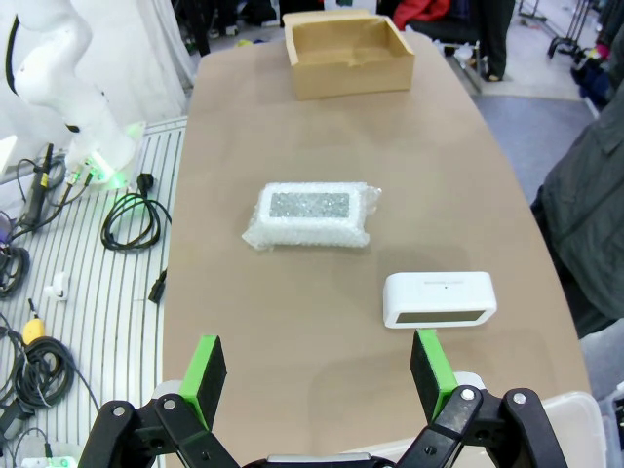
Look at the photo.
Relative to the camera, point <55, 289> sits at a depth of 60.2 centimeters.
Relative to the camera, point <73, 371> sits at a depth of 55.1 centimeters.
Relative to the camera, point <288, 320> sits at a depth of 46.1 centimeters.
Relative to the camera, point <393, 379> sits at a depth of 41.2 centimeters.
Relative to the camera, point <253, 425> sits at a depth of 39.4 centimeters.
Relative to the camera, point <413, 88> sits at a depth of 68.4 centimeters.
